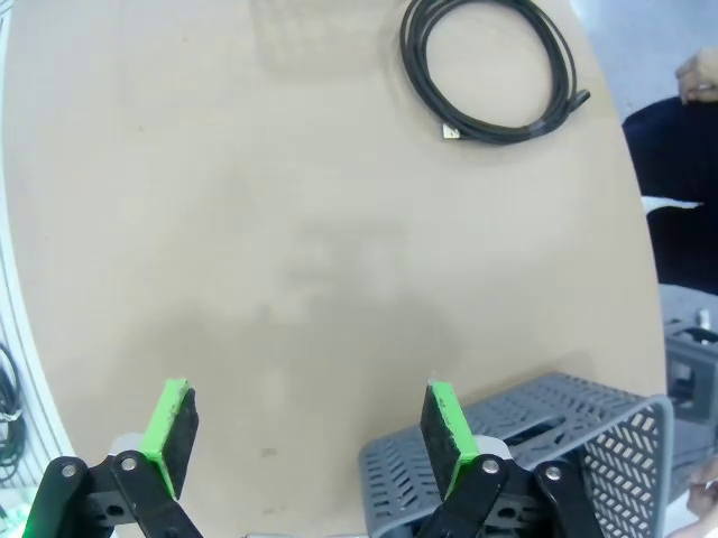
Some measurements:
Prompt: depth of point (574, 214)
Use cm. Number only.
Response: 32.9

Prompt: depth of point (241, 326)
Use cm. Number only.
Response: 30.2

Prompt: depth of point (427, 48)
Use cm. Number only.
Response: 30.9

Prompt: depth of point (489, 73)
Use cm. Number only.
Response: 31.6

Prompt: depth of point (231, 445)
Use cm. Number only.
Response: 30.4

